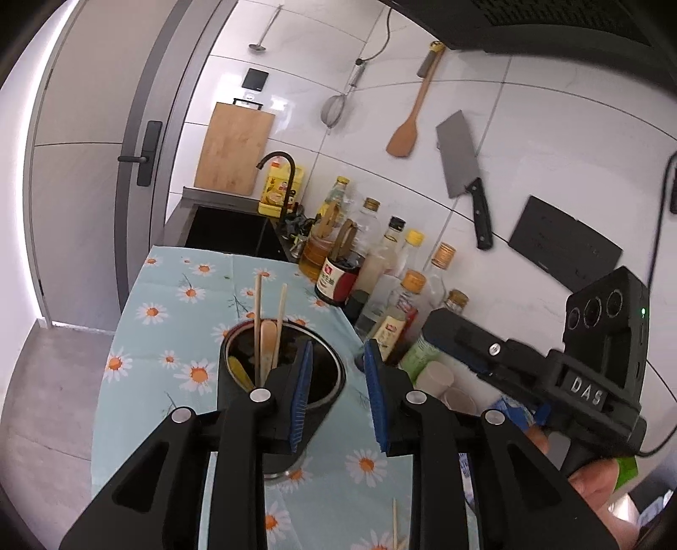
Tell me the distance from the viewpoint to the utensil holder seen at <321, 406>. Roughly is fine.
Answer: Roughly 0.18 m.
The utensil holder seen at <321, 406> is how far from the daisy-cloth table seen at <169, 321>? Roughly is fine.
Answer: Just about 0.35 m.
Tell me which of point <217, 306> and the daisy-cloth table seen at <169, 321> sits nearer to the lens.
Answer: The daisy-cloth table seen at <169, 321> is nearer the lens.
Determine whether point <202, 224> or point <529, 195> is closer to the camera.
Answer: Should be point <529, 195>.
Need the camera-distance difference: point <165, 117> minus point <330, 381>. Roughly is fine.
Answer: by 0.49 m
How far does the camera sit from point <253, 184>? Roughly is fine.
Answer: About 1.01 m.
Determine the distance from point <217, 306> to point <393, 328>. Roughly is fine.
Answer: Estimated: 0.33 m.
